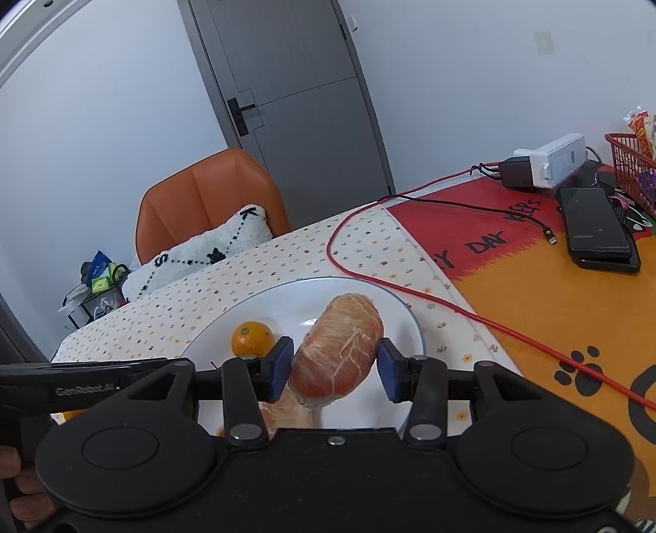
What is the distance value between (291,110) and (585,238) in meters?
1.684

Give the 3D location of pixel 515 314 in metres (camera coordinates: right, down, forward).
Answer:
(0.149, 0.036, 0.221)

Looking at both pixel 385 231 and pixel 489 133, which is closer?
pixel 385 231

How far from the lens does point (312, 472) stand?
1.81 inches

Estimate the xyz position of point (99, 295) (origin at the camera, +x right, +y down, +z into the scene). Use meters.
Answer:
(-1.574, 0.163, 1.582)

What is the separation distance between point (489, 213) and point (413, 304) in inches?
7.78

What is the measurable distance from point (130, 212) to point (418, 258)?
1.941 m

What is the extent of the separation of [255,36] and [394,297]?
5.893 feet

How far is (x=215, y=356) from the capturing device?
25.5 centimetres

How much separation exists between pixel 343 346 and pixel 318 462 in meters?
0.073

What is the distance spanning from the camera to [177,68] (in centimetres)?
129.7

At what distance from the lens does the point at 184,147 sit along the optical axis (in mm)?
1535

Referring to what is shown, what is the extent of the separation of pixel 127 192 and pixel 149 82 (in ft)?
2.310

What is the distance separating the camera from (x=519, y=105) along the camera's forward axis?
0.602 meters

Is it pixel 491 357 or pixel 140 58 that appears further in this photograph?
pixel 140 58

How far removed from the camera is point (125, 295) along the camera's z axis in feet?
2.348

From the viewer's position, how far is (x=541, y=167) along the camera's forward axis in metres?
0.326

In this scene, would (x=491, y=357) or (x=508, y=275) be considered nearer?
(x=491, y=357)

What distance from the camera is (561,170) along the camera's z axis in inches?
13.16

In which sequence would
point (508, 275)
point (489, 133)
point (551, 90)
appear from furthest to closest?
1. point (489, 133)
2. point (551, 90)
3. point (508, 275)

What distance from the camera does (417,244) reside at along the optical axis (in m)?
0.349

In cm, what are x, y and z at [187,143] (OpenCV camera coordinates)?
(-87.1, -74.3, 152.7)

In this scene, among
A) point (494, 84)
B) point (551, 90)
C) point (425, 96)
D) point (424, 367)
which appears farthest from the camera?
point (425, 96)
